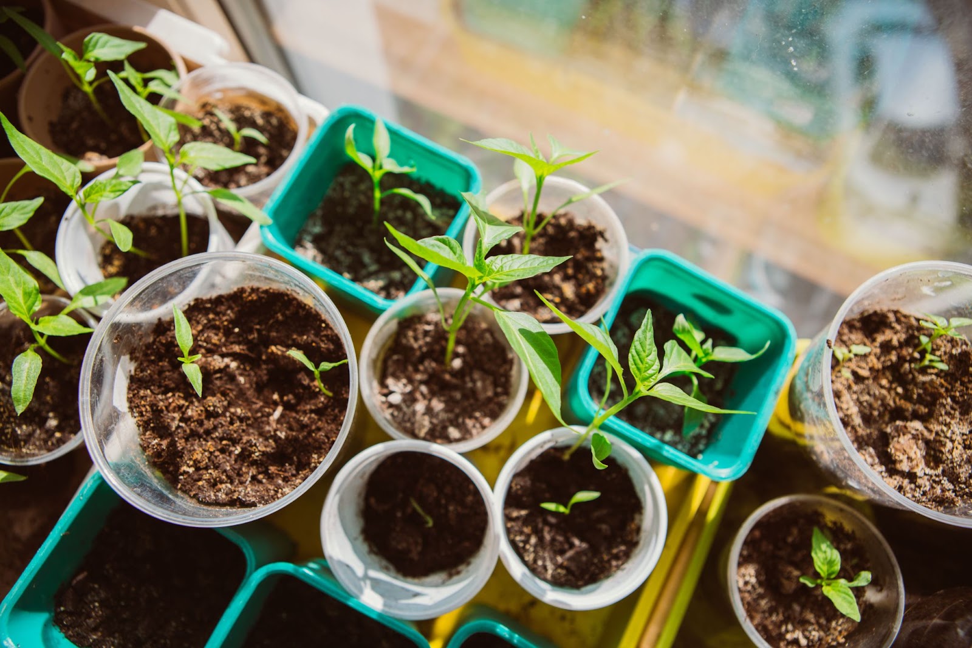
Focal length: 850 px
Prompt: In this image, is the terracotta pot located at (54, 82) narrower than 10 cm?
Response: Yep.

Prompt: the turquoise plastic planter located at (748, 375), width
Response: 10.0 cm.

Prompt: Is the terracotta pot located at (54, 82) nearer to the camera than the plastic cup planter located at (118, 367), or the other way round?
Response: The plastic cup planter.

